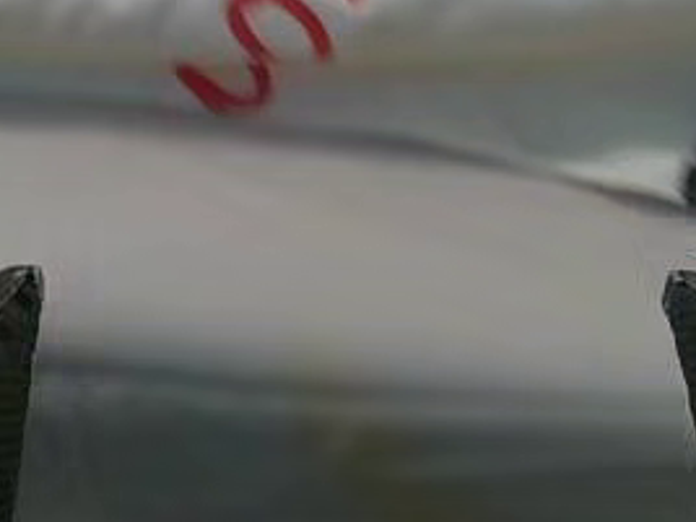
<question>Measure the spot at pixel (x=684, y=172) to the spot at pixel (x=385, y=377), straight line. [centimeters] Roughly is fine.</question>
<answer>Roughly 8 cm</answer>
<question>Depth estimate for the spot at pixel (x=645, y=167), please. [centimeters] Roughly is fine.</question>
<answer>Roughly 23 cm</answer>
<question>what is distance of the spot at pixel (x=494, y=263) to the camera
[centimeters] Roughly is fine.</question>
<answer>Roughly 24 cm</answer>
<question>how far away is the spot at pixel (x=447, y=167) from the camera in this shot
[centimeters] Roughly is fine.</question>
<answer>Roughly 24 cm</answer>
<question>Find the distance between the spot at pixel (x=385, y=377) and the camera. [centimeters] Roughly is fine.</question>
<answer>Roughly 24 cm</answer>
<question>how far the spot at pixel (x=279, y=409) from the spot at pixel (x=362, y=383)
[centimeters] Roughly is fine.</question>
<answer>Roughly 2 cm</answer>
